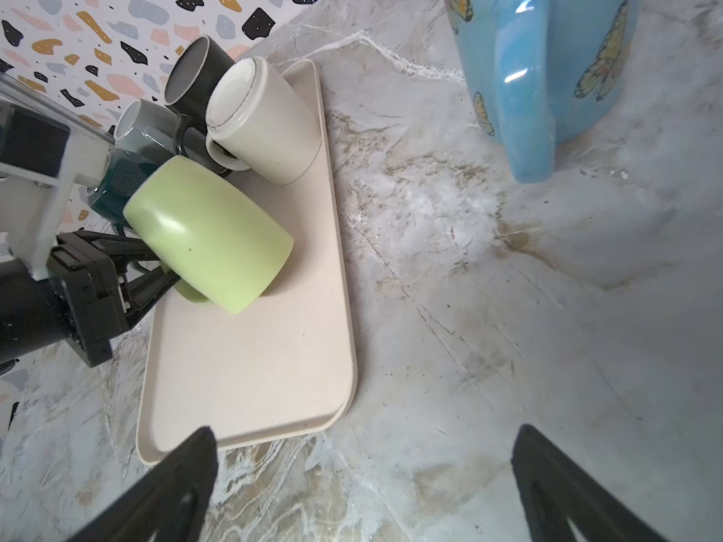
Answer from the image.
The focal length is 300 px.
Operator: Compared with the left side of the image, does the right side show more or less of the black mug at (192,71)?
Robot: Less
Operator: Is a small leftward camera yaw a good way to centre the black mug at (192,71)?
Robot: Yes
